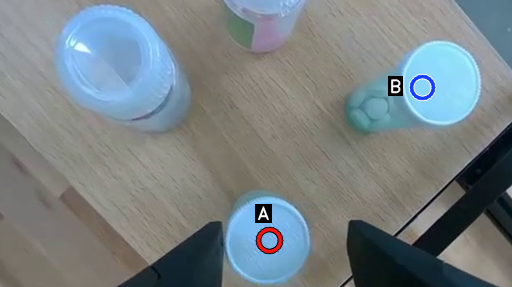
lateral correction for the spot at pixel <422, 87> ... right
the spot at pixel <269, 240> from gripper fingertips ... 0.9 centimeters
